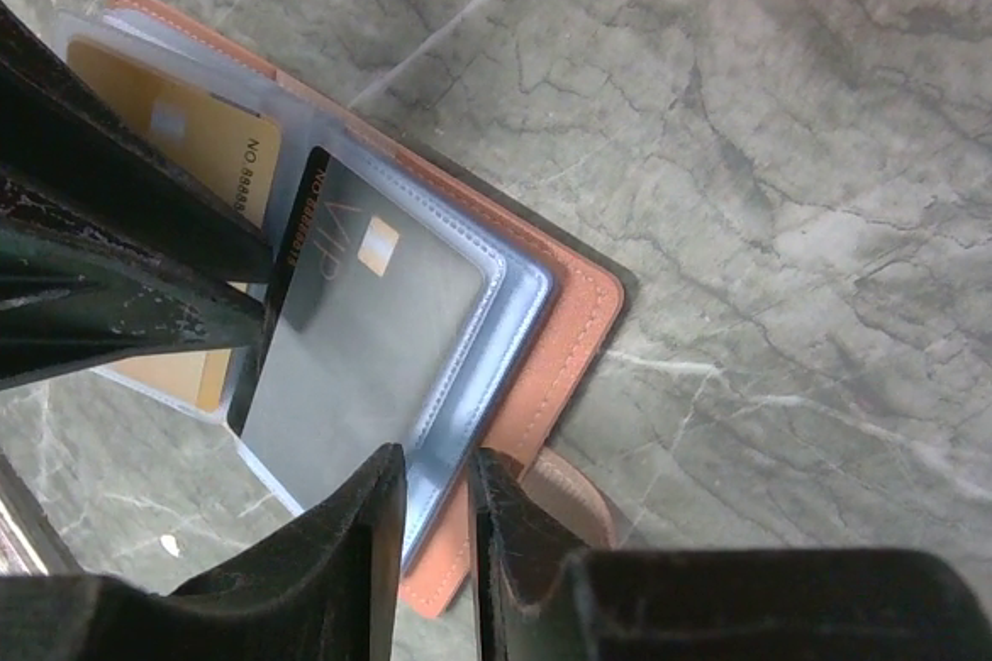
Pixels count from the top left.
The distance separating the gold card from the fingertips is nine centimetres.
